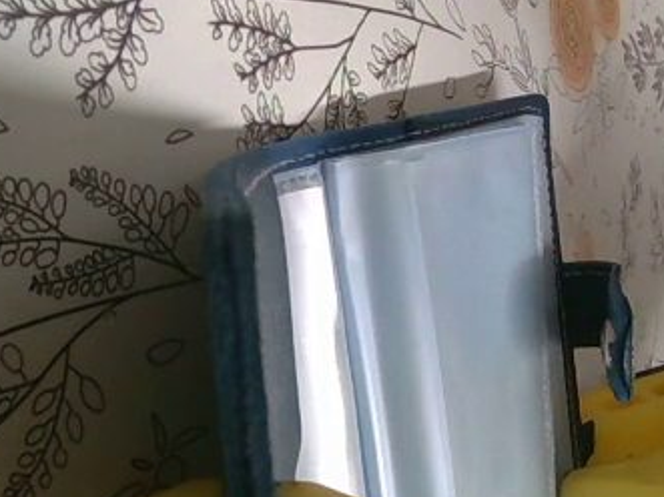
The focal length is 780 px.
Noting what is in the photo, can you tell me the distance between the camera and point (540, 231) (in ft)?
0.504

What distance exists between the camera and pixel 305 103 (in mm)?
123

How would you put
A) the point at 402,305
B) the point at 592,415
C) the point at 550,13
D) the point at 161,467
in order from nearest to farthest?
the point at 161,467
the point at 402,305
the point at 592,415
the point at 550,13

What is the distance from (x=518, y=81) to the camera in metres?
0.200

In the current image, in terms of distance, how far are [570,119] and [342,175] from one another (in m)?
0.139

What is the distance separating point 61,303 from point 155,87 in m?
0.030

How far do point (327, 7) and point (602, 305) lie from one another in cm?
8.0

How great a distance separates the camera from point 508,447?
14.9 cm

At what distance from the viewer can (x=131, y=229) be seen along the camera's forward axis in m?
0.092

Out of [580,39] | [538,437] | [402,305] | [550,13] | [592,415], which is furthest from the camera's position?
[580,39]

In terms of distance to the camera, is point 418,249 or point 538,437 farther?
point 538,437

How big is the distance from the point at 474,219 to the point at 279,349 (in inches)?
1.90

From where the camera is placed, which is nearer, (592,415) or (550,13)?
(592,415)

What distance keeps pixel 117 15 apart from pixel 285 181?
1.21 inches

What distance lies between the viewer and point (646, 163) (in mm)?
304

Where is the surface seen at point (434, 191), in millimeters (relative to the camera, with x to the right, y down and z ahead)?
(16, -9, 126)

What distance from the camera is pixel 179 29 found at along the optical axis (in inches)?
3.93

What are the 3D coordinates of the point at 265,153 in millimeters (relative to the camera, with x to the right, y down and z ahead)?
(-9, -13, 104)

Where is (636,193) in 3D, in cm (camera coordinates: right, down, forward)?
(10.7, -2.0, 29.2)

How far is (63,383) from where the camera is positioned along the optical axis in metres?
0.083

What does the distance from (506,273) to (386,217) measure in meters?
0.035

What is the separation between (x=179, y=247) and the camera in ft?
0.325

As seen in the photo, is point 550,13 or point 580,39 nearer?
point 550,13
